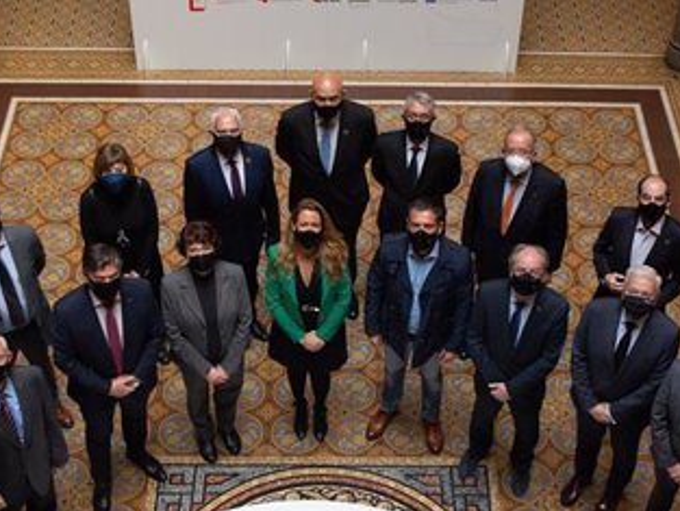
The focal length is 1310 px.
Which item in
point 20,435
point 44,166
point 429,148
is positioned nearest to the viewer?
point 20,435

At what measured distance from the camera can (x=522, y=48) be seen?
1053 cm

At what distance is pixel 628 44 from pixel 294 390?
491cm

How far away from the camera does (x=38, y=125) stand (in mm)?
9662

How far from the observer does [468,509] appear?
279 inches

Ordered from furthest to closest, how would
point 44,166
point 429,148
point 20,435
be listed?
point 44,166
point 429,148
point 20,435

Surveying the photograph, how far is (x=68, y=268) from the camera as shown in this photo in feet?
27.8

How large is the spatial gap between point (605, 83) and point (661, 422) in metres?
4.54

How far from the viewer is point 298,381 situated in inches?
283

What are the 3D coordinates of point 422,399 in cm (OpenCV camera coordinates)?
(47, 81, 742)

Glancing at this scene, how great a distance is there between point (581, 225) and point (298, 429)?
8.69 ft

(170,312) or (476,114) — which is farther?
(476,114)

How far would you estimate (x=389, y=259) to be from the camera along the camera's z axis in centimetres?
666

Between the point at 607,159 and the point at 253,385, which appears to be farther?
the point at 607,159

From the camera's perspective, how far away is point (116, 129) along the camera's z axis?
9.65 m

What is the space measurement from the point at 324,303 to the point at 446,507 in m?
1.36

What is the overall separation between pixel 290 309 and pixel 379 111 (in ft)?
11.3

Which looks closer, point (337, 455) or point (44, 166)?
point (337, 455)

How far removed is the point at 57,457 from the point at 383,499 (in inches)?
71.2

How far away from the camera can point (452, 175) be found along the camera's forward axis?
7390mm

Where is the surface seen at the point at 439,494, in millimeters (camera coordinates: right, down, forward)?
(547, 1309, 7167)

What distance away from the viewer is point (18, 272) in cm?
676

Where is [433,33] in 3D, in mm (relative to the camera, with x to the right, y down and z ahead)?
(711, -1685, 10043)
